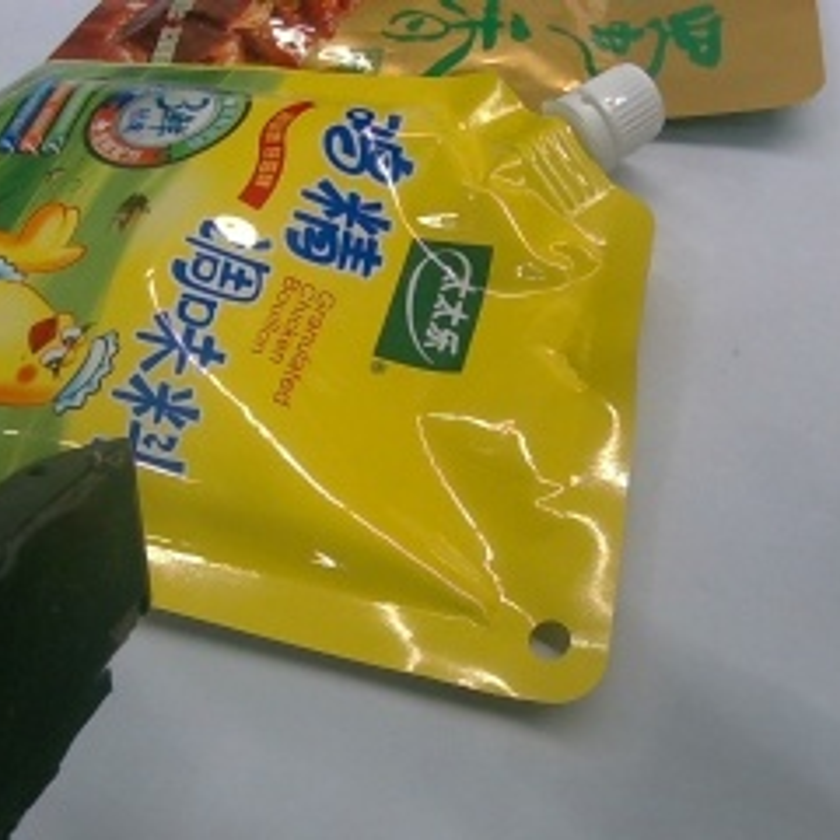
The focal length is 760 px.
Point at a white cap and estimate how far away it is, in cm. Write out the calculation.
Location: (610, 110)
Edge pixels: (588, 81), (636, 146)
Size in pixels = √((636 - 588)² + (146 - 81)²) = 81 px
Actual size ≈ 1.9 cm
Depth = focal length · actual size / size in pixels = 760 · 1.9 / 81 = 17.8 cm
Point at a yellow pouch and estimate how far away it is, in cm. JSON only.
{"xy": [274, 271], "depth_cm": 16.2}
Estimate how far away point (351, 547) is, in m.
0.136
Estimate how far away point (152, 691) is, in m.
0.135
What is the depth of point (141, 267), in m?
0.162
